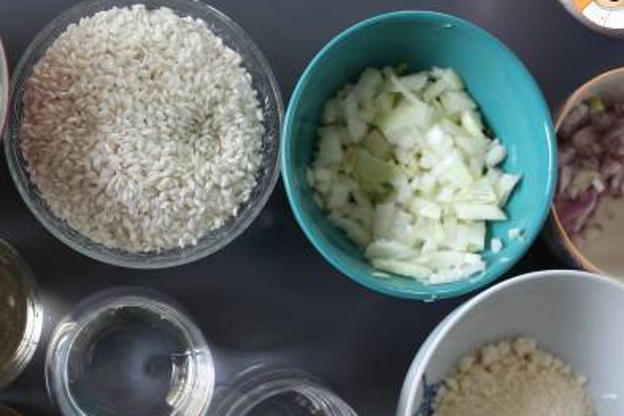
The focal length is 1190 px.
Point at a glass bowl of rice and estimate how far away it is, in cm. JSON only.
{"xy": [145, 127], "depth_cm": 56.2}
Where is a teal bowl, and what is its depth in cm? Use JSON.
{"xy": [497, 110], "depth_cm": 58.0}
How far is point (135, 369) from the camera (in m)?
0.607
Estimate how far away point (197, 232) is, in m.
0.573
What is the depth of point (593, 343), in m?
0.595
